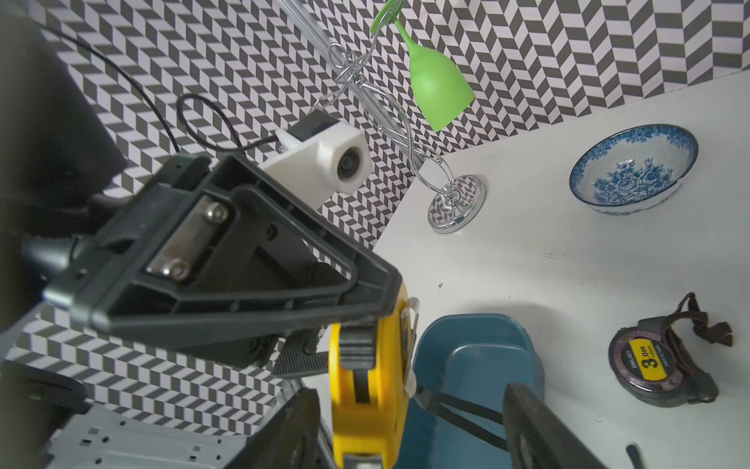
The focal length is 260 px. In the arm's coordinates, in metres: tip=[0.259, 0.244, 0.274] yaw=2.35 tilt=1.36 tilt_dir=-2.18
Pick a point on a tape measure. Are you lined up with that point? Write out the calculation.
Tape measure: pixel (654, 368)
Where the gripper would land, going straight down: (406, 395)
Gap right in the image: about 0.087 m
Gap up in the image: about 0.061 m
Image right, in the arm's axes = (cos(yaw), sin(yaw)) = (cos(2.35), sin(2.35)) = (-0.703, 0.711)
Image up, in the arm's axes = (-sin(yaw), cos(yaw)) = (-0.711, -0.703)
Move = gap right * image right + gap up * image up = 0.087 * (-0.703, 0.711) + 0.061 * (-0.711, -0.703) = (-0.105, 0.019) m
Goal = tip + move = (0.259, 0.244) + (-0.105, 0.019) = (0.154, 0.263) m
Length of the move = sqrt((-0.105)^2 + 0.019^2) = 0.107 m
Lined up (within 0.02 m)? 0.107 >= 0.02, so no
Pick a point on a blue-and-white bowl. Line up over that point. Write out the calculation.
Blue-and-white bowl: pixel (631, 171)
Where the gripper would land, going straight down: (406, 395)
Gap right in the image: about 0.194 m
Gap up in the image: about 0.285 m
Image right, in the arm's axes = (cos(yaw), sin(yaw)) = (cos(2.35), sin(2.35)) = (-0.703, 0.711)
Image up, in the arm's axes = (-sin(yaw), cos(yaw)) = (-0.711, -0.703)
Move = gap right * image right + gap up * image up = 0.194 * (-0.703, 0.711) + 0.285 * (-0.711, -0.703) = (-0.339, -0.062) m
Goal = tip + move = (0.259, 0.244) + (-0.339, -0.062) = (-0.080, 0.182) m
Length of the move = sqrt((-0.339)^2 + (-0.062)^2) = 0.345 m
Lined up before moving (within 0.02 m)? 0.345 >= 0.02, so no
